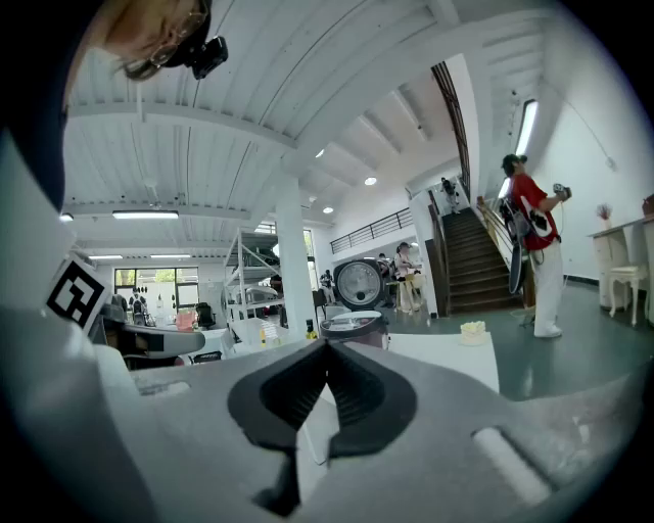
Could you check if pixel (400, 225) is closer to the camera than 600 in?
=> Yes
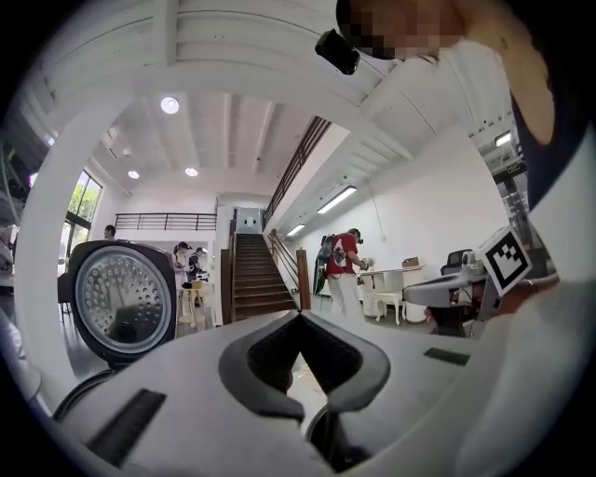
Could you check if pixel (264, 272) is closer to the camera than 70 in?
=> No
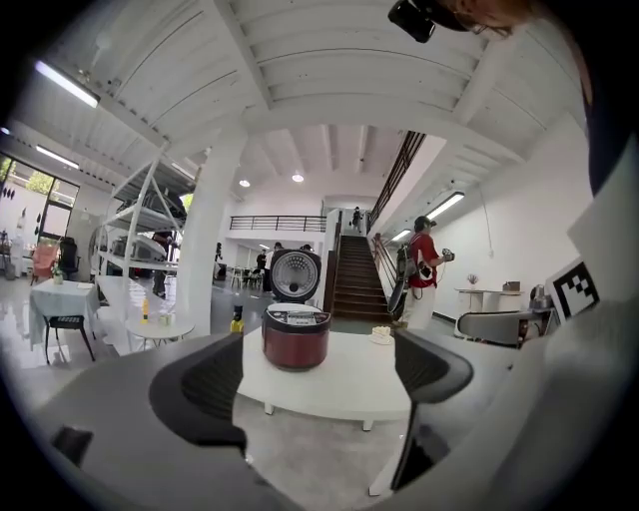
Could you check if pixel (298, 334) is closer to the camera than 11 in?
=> No
